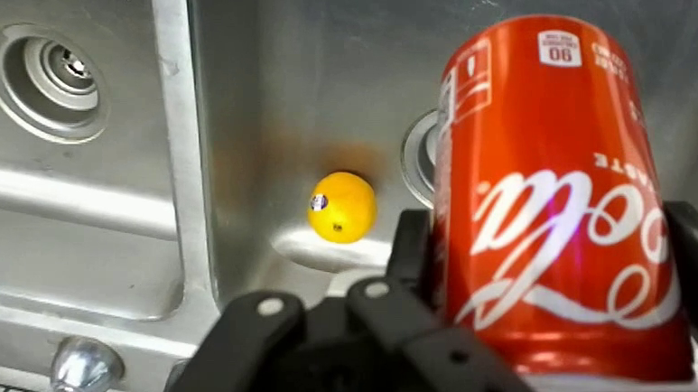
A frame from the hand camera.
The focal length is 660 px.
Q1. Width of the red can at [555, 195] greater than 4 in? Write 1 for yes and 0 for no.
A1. 0

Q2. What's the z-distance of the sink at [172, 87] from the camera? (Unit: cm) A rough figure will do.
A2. Approx. 42 cm

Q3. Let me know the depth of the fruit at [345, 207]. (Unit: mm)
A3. Approx. 550 mm

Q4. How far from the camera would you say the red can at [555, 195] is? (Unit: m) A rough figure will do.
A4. Approx. 0.14 m

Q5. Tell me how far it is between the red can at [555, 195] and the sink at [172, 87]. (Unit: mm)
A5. Approx. 339 mm

